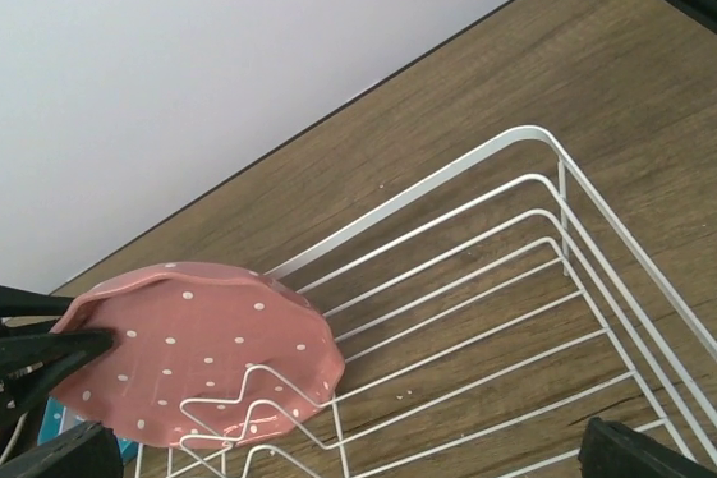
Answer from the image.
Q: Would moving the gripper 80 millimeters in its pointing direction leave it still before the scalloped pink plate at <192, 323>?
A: yes
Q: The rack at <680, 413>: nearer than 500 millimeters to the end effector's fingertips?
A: yes
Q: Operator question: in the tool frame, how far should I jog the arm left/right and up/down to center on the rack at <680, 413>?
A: right: 187 millimeters, then down: 118 millimeters
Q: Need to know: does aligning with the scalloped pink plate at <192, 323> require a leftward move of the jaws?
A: yes
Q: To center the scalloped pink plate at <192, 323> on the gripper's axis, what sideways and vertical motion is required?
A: left: 100 millimeters, then down: 94 millimeters
